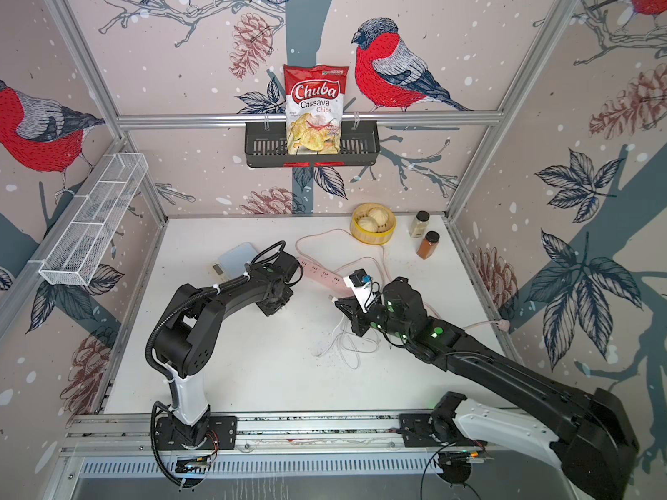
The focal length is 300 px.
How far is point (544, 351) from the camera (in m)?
0.83
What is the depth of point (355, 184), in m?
1.20
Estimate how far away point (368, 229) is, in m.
1.11
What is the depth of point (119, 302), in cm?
98.9
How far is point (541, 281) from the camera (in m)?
0.84
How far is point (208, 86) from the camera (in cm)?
90.3
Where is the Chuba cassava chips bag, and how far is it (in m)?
(314, 93), 0.864 m
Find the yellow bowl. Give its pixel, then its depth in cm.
(374, 224), 111.6 cm
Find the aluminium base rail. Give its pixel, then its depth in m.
(301, 446), 0.734 m
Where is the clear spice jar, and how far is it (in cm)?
(417, 230), 112.0 cm
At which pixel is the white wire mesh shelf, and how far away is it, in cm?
(84, 241), 74.5 cm
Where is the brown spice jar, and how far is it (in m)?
(426, 248), 1.067 m
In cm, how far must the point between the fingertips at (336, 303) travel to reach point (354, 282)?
12.5
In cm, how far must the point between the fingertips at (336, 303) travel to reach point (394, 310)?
19.8
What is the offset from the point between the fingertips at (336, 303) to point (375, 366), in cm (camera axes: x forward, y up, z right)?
8.6, -19.7, 12.4
